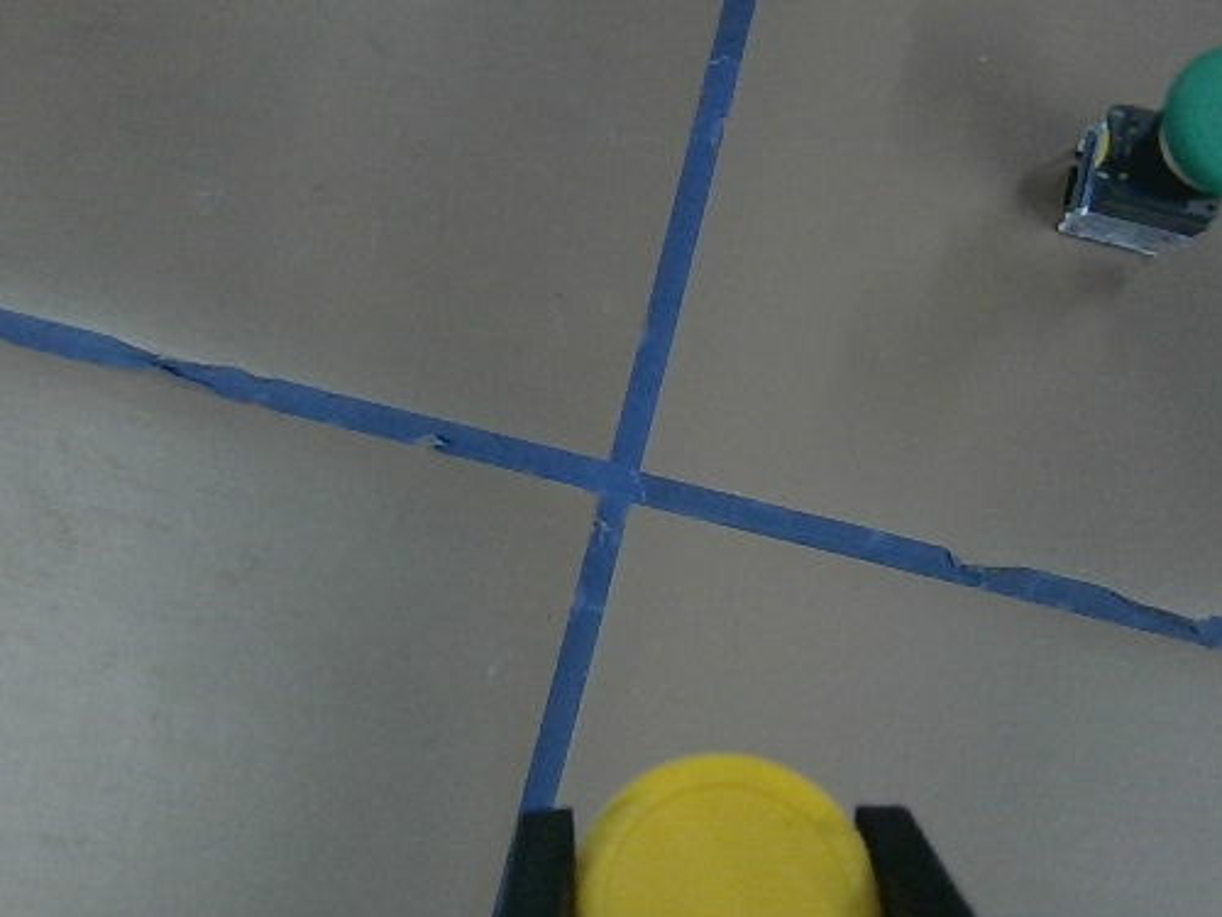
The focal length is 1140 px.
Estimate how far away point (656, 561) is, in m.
0.354
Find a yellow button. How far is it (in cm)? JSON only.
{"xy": [727, 886], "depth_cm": 13.8}
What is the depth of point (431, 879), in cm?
35.0
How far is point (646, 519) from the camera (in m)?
0.354
